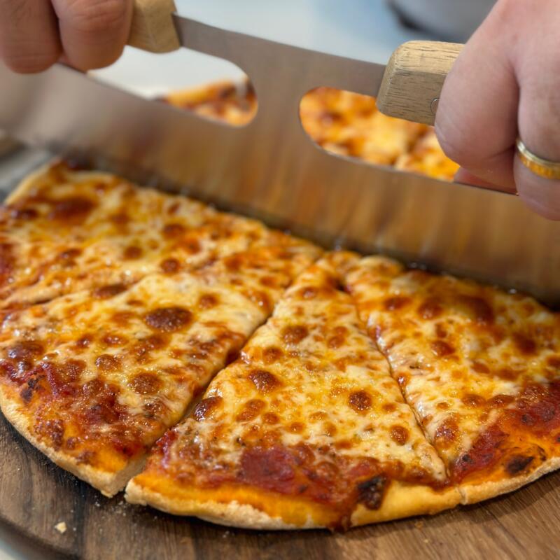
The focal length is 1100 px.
| depth reading for the wooden handle at column 416, row 80 | 37.8 centimeters. |
